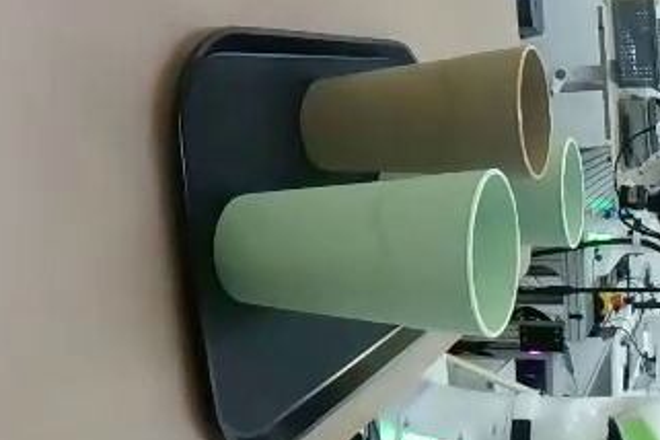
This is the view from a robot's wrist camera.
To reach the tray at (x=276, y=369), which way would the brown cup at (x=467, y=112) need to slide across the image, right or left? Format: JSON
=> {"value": "left"}
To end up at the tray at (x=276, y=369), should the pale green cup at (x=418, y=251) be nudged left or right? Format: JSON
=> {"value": "left"}
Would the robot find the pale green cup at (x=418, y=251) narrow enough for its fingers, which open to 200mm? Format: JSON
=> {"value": true}
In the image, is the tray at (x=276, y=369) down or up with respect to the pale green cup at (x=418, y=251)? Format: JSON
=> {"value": "down"}
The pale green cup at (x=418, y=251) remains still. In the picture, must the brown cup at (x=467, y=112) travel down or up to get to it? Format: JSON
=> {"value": "down"}
